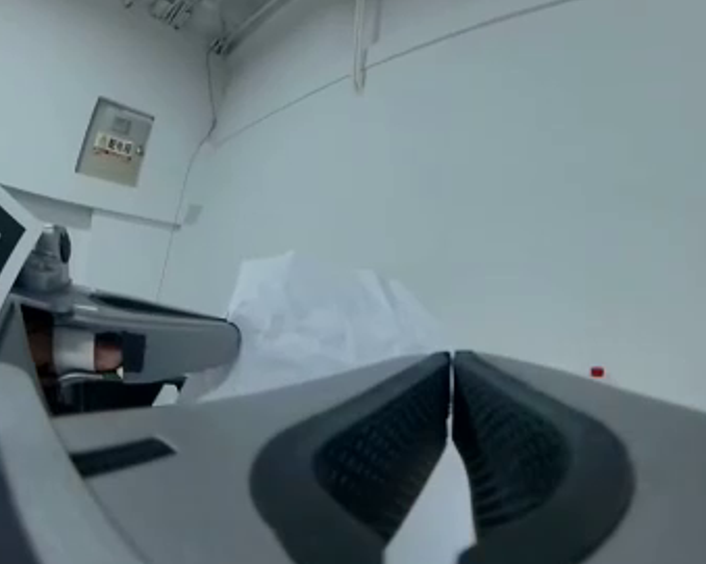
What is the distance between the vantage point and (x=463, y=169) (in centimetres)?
90.3

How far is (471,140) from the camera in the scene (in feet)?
2.884

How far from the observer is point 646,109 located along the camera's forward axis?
19.44 inches

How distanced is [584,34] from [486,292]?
89.1 cm

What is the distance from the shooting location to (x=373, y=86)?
3.933 feet

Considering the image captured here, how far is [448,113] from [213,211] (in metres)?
1.799

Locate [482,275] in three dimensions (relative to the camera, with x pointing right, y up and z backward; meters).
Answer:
(0.370, 0.007, -0.872)

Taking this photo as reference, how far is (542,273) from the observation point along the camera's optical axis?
0.746 metres

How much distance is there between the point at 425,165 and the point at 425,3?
32.43 inches

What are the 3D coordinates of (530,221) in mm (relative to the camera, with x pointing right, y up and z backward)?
(483, 152, -762)

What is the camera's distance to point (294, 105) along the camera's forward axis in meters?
1.607

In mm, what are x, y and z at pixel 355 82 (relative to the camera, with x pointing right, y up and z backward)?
(-38, 895, -1268)

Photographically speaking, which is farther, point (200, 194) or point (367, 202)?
point (200, 194)

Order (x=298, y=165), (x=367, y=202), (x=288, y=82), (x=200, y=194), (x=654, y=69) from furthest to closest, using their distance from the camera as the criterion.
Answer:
(x=200, y=194) > (x=288, y=82) > (x=298, y=165) > (x=367, y=202) > (x=654, y=69)

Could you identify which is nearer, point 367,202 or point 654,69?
point 654,69

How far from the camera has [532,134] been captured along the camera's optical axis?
0.736 m

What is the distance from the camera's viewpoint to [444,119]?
95.0 cm

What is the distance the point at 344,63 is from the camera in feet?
4.397

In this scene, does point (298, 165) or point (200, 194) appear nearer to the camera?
point (298, 165)

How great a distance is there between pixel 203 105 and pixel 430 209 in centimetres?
239.0

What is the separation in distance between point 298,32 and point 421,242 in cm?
174.1

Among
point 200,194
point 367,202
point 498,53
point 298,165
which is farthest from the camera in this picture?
point 200,194

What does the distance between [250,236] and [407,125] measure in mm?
1096
